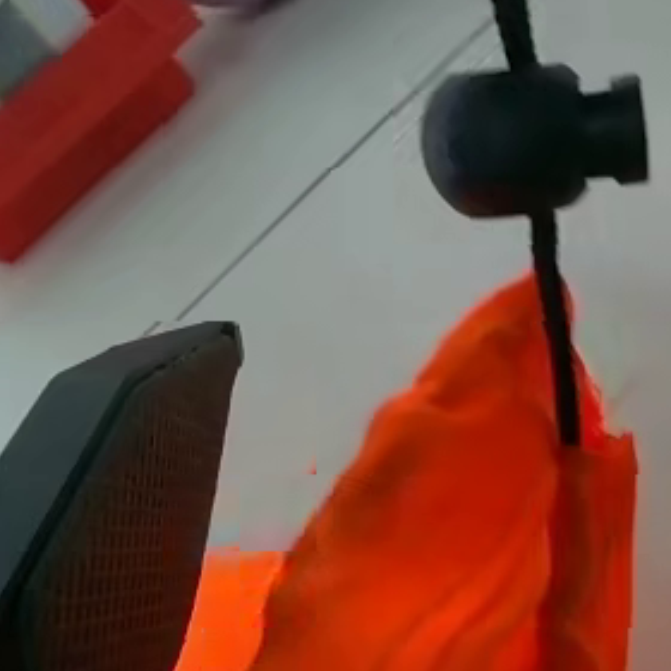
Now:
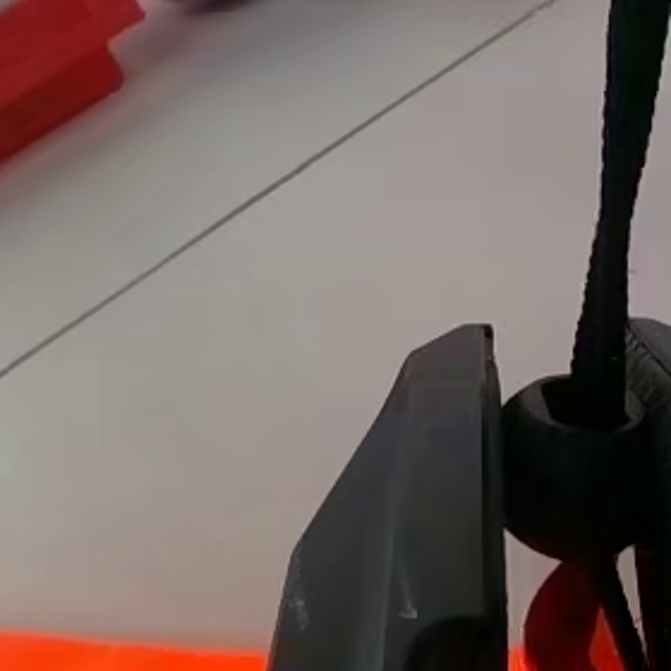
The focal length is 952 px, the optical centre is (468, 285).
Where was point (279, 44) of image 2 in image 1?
[331, 28]
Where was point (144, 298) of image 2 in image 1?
[244, 276]
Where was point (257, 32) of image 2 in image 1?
[309, 20]
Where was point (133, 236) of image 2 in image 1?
[225, 224]
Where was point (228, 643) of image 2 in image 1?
hidden
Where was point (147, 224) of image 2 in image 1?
[236, 211]
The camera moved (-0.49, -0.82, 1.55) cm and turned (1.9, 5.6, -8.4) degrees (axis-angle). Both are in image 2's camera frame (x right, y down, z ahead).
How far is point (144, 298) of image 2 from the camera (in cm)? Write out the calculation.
Same point in image 1: (244, 276)
Lens distortion: small
Without the rotation = (244, 276) rotated by (-1.9, -5.6, 8.4) degrees = (145, 267)
Shift in y = 267 - 298 = -31 px
Pixels from centre = 267 - 285 = -18 px
Depth = (focal length * move down - pixels from centre * move ahead) / shift = (952 * (-0.82) - (-18) * 1.55) / (-31) = (-780.64 - (-27.9)) / (-31) = -752.74 / (-31) = 24.3 cm
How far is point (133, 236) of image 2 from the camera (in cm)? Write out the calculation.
Same point in image 1: (225, 224)
Lens distortion: small
Without the rotation = (225, 224) rotated by (-1.9, -5.6, 8.4) degrees = (134, 211)
Shift in y = 211 - 236 = -25 px
Pixels from centre = 211 - 285 = -74 px
Depth = (focal length * move down - pixels from centre * move ahead) / shift = (952 * (-0.82) - (-74) * 1.55) / (-25) = (-780.64 - (-114.7)) / (-25) = -665.94 / (-25) = 26.6 cm
